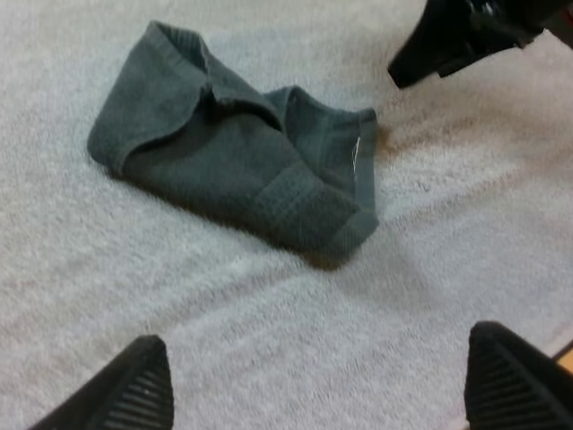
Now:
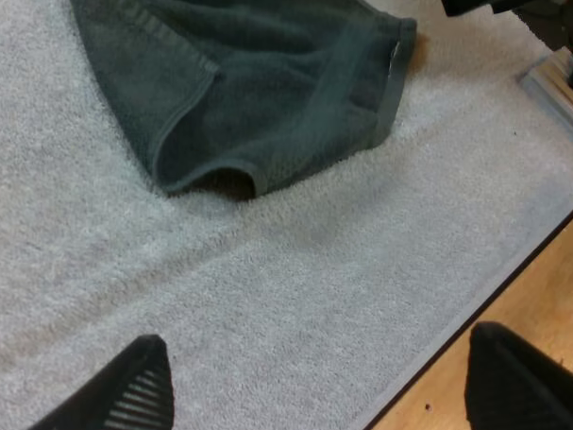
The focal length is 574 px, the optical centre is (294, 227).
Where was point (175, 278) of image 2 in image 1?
[257, 292]
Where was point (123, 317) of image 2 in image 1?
[209, 321]
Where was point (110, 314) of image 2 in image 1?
[198, 318]
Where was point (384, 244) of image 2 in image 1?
[463, 277]
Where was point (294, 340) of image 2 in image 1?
[368, 358]
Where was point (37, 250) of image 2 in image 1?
[141, 260]
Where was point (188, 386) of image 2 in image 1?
[263, 388]
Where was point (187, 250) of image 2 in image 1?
[269, 269]
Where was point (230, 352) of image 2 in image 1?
[305, 363]
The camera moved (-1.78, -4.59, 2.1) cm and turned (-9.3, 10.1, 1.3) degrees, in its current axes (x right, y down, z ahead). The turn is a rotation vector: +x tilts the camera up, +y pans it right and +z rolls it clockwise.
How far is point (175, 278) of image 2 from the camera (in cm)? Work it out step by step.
Same point in image 1: (257, 292)
Lens distortion: small
Corrected for the turn = (257, 292) rotated by (9.3, -10.1, -1.3) degrees = (154, 201)
Parallax in y = 201 - 278 = -77 px
Pixels from centre = 201 - 227 = -26 px
Depth = (focal length * move down - pixels from centre * move ahead) / parallax = (574 * (-4.59) - (-26) * 2.1) / (-77) = (-2634.66 - (-54.6)) / (-77) = -2580.06 / (-77) = 33.5 cm
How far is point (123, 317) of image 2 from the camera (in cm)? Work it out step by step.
Same point in image 1: (209, 321)
Lens distortion: small
Corrected for the turn = (209, 321) rotated by (9.3, -10.1, -1.3) degrees = (105, 232)
Parallax in y = 232 - 317 = -85 px
Pixels from centre = 232 - 227 = 5 px
Depth = (focal length * move down - pixels from centre * move ahead) / parallax = (574 * (-4.59) - 5 * 2.1) / (-85) = (-2634.66 - 10.5) / (-85) = -2645.16 / (-85) = 31.1 cm
